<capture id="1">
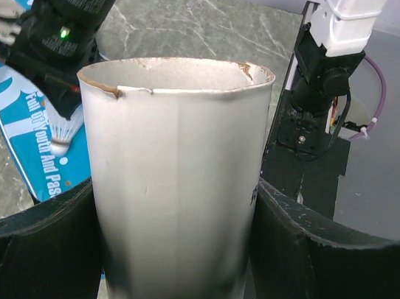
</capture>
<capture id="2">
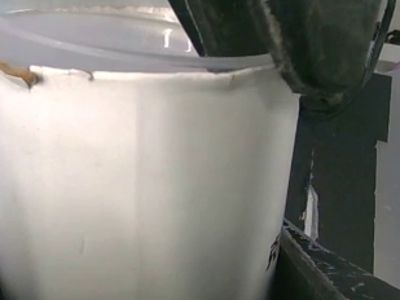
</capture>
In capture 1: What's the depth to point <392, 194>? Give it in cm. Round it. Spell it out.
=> forty-three centimetres
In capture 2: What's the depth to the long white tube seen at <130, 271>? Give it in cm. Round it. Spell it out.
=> eight centimetres
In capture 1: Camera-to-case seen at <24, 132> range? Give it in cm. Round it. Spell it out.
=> forty-three centimetres
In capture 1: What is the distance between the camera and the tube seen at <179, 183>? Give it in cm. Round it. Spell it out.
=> eight centimetres
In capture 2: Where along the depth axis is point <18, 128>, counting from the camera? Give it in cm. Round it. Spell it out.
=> seven centimetres
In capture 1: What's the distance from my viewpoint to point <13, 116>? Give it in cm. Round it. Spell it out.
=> forty-four centimetres
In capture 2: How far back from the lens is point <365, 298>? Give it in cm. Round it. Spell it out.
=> eight centimetres
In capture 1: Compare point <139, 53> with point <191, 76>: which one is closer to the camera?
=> point <191, 76>
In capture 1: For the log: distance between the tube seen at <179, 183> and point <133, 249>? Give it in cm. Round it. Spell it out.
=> three centimetres
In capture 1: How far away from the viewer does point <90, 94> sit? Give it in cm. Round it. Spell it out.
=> eight centimetres
